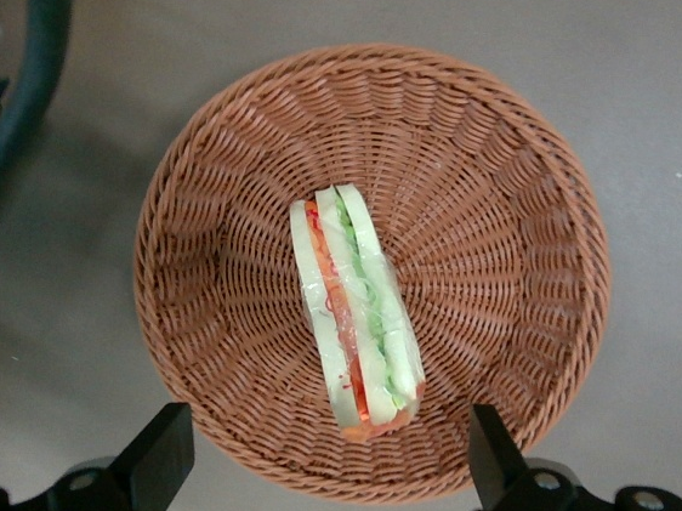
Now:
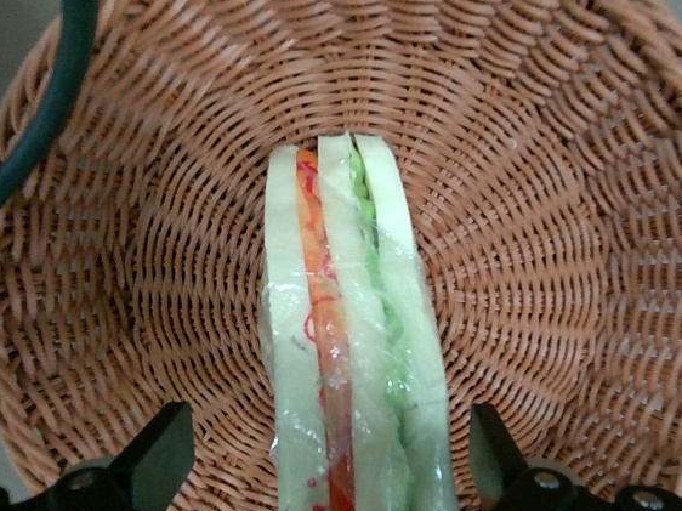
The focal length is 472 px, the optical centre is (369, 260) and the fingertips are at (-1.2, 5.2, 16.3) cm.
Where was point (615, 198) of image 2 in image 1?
[511, 187]
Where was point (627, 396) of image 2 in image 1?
[535, 333]
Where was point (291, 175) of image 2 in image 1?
[304, 220]
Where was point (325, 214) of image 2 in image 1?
[326, 240]
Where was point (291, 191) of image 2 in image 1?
[305, 230]
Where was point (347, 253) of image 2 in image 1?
[342, 260]
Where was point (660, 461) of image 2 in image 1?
[551, 374]
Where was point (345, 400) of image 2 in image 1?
[351, 335]
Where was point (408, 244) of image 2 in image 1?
[376, 249]
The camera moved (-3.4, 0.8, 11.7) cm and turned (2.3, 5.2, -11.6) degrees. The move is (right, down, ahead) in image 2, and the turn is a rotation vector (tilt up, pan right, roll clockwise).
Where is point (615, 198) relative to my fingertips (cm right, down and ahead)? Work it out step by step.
In image 1: (511, 187)
Lens distortion: small
Without the rotation = (511, 187) rotated by (-2.3, -5.2, 11.6) degrees = (475, 233)
Parallax in x = 475 - 615 = -140 px
Pixels from centre = 475 - 369 = 106 px
Depth = (focal length · move right - pixels from centre · move ahead) / parallax = (472 · (-3.4) - 106 · 11.7) / (-140) = (-1604.8 - 1240.2) / (-140) = -2845 / (-140) = 20.3 cm
Right of the camera = (x - centre x) · depth / focal length = (615 - 369) · 20.3 / 472 = 10.6 cm
Down from the camera = (y - centre y) · depth / focal length = (198 - 260) · 20.3 / 472 = -2.7 cm
From the fingertips = (right, down, depth) - fingertips = (10.6, -2.7, 20.3) - (-1.2, 5.2, 16.3) = (11.8, -7.9, 4.0) cm
If I closed now, would that point be between the fingertips? no
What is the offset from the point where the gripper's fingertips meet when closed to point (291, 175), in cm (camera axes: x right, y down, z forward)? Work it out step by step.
In image 1: (304, 220)
Lens distortion: small
Without the rotation = (304, 220) rotated by (-2.3, -5.2, 11.6) degrees = (268, 222)
Parallax in y = 222 - 175 = 47 px
Pixels from centre = 222 - 260 = -38 px
Depth = (focal length · move down - pixels from centre · move ahead) / parallax = (472 · 0.8 - (-38) · 11.7) / 47 = (377.6 - (-444.6)) / 47 = 822.2 / 47 = 17.5 cm
Right of the camera = (x - centre x) · depth / focal length = (291 - 369) · 17.5 / 472 = -2.9 cm
Down from the camera = (y - centre y) · depth / focal length = (175 - 260) · 17.5 / 472 = -3.2 cm
From the fingertips = (right, down, depth) - fingertips = (-2.9, -3.2, 17.5) - (-1.2, 5.2, 16.3) = (-1.7, -8.4, 1.2) cm
If I closed now, would that point be between the fingertips? no
